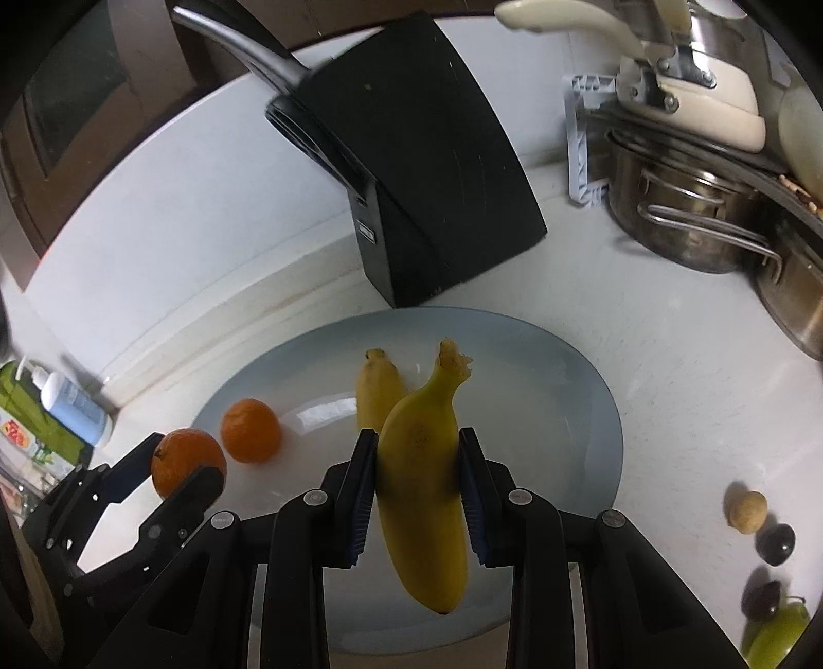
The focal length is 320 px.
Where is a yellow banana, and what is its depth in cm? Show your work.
Position in the image: (378, 389)
Endpoints: (355, 390), (406, 390)
Size in pixels = 406 − 355 = 51 px
True size ≈ 3.1 cm
Depth = focal length × true size / size in pixels = 320 × 3.1 / 51 = 19.5 cm
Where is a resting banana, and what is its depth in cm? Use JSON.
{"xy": [418, 486], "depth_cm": 9.4}
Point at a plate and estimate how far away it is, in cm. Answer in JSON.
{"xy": [541, 409], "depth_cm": 17.5}
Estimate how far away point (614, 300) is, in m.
0.222
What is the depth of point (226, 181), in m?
0.232
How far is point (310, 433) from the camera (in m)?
0.212
